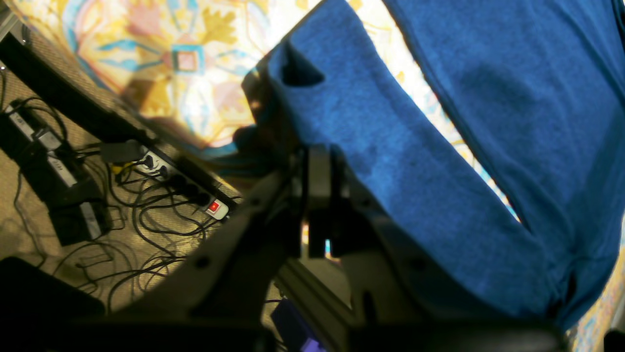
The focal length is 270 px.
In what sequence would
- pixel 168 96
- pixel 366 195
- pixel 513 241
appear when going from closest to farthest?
1. pixel 366 195
2. pixel 168 96
3. pixel 513 241

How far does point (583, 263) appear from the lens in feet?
1.037

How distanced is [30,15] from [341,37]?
0.431 ft

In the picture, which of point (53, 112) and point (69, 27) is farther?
point (53, 112)

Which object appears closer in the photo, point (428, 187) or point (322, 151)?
point (322, 151)

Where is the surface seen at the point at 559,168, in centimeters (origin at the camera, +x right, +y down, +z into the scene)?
(26.2, -1.1, 28.4)

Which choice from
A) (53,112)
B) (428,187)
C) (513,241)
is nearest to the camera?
(428,187)

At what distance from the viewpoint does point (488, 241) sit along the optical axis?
221 mm

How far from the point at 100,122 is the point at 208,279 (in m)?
0.833

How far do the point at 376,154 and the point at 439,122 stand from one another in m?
0.074

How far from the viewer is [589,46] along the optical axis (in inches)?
11.78

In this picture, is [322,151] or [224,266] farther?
[322,151]

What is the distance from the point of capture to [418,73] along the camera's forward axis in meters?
0.183

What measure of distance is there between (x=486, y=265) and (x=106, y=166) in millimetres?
852

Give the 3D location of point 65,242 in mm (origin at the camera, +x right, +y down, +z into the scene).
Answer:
(-649, 164, 673)

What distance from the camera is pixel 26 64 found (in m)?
0.632

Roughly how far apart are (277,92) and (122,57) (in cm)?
6.5

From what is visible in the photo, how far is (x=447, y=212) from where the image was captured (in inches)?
7.91

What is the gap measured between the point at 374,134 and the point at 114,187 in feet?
2.638

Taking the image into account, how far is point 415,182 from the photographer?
19.0cm

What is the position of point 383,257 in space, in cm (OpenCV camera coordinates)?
(1.7, 2.1, 6.9)

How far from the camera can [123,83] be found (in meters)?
0.110

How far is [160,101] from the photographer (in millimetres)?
116
